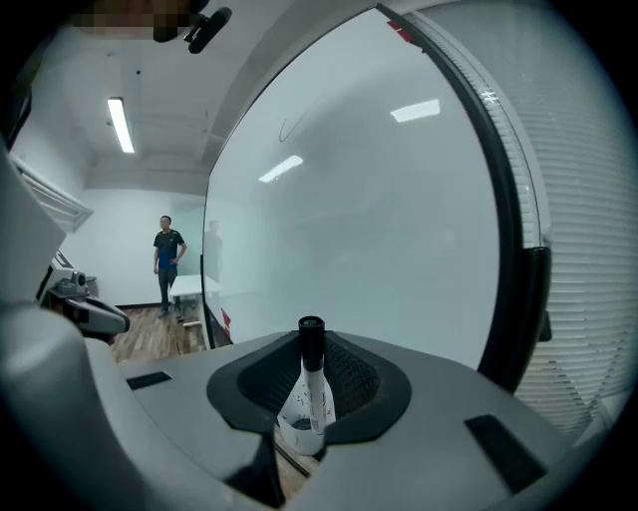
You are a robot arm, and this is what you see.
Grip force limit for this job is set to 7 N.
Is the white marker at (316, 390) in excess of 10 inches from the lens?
No.
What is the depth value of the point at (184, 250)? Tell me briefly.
Close to 83.9 inches.
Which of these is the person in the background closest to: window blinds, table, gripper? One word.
Table
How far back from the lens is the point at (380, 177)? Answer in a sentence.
I'd say 5.0 inches.
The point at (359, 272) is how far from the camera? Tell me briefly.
About 5.7 inches from the camera.
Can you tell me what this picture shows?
A gripper holds a white marker with a black cap in front of a large whiteboard, with a person standing in the room behind.
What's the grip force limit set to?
The grip force limit is 7 N.
